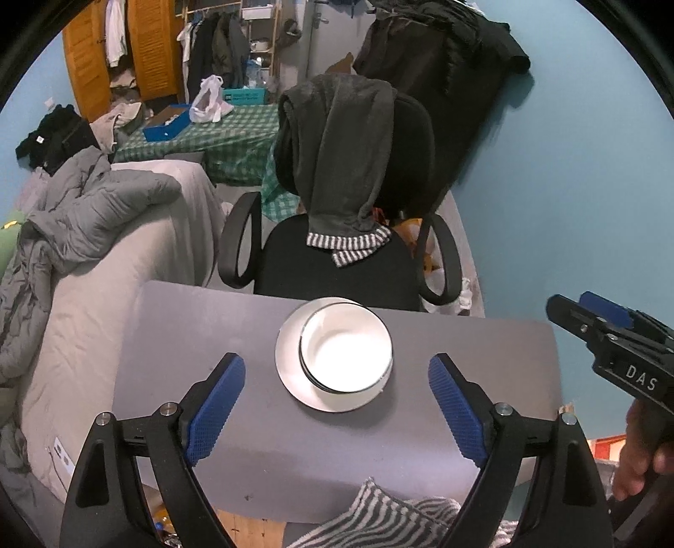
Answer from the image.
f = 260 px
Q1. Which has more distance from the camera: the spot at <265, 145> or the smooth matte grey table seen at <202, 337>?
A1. The spot at <265, 145>

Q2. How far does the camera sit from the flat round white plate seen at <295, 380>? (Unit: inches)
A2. Roughly 13.4 in

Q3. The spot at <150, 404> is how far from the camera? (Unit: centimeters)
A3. Roughly 31.3 cm

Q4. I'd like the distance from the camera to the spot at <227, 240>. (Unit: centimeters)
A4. Roughly 55.6 cm

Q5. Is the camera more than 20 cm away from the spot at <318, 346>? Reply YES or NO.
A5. YES

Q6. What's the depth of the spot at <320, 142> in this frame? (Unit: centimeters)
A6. Roughly 61.3 cm

